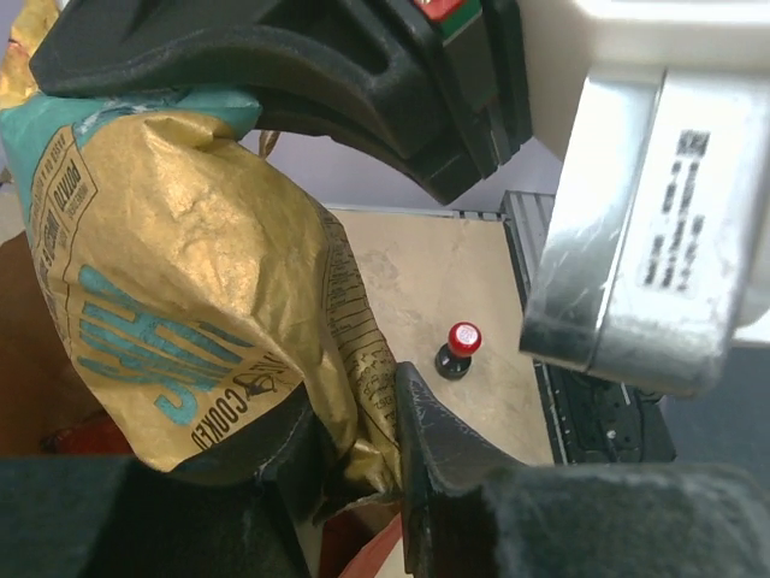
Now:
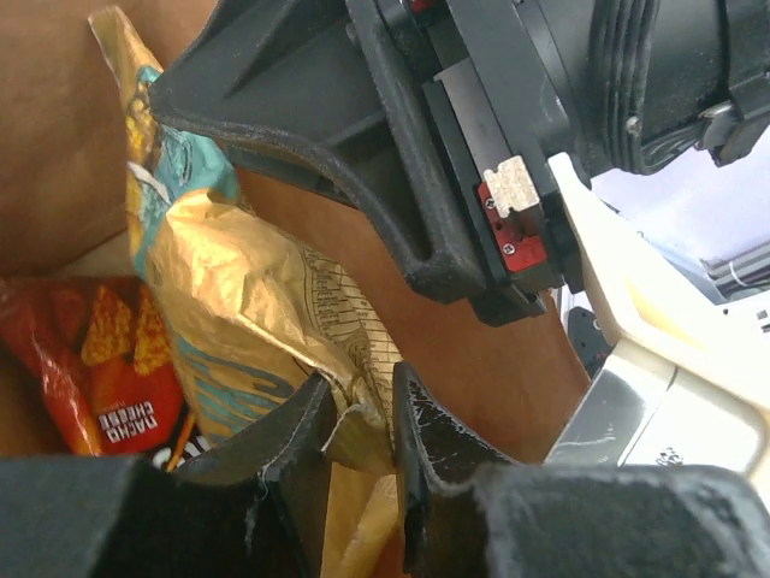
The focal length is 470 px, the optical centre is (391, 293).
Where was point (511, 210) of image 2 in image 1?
moved
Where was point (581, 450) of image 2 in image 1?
moved
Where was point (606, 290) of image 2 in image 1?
moved
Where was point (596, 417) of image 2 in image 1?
moved
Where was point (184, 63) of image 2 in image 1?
moved
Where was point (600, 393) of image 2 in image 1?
moved
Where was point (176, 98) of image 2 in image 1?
moved
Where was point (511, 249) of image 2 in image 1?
moved
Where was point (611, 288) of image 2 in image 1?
moved
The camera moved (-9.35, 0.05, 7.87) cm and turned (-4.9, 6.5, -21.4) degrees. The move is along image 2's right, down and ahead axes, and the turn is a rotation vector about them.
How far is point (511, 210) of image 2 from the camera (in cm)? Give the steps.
Match in image 1: it moved, so can't triangulate
Depth by eye ≈ 8.1 cm
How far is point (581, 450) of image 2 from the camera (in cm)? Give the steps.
Match in image 1: it moved, so can't triangulate
Depth by eye ≈ 7.9 cm
